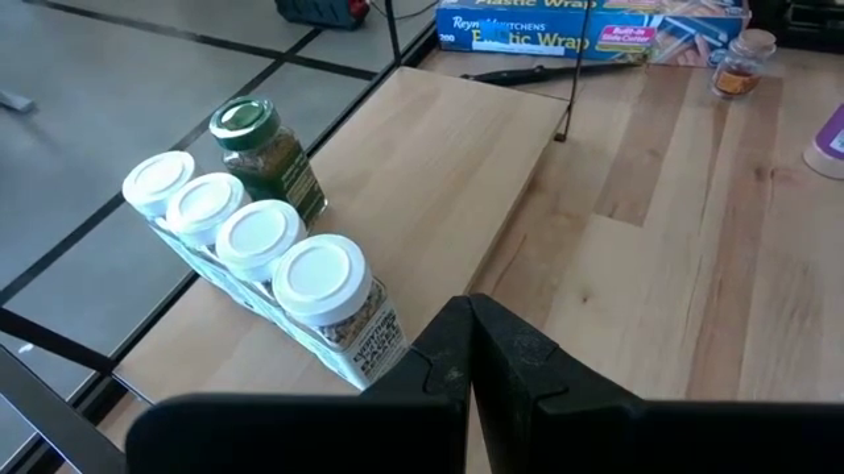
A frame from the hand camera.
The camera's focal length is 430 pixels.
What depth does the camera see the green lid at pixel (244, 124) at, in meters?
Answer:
0.276
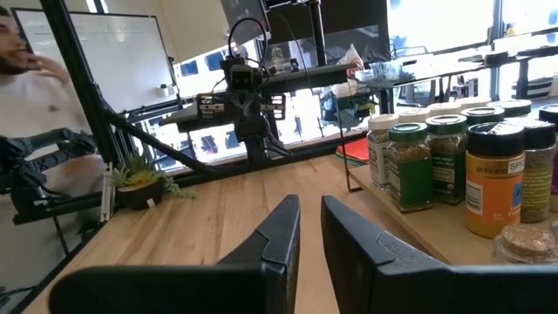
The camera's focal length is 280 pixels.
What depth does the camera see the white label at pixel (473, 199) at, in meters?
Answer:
0.299
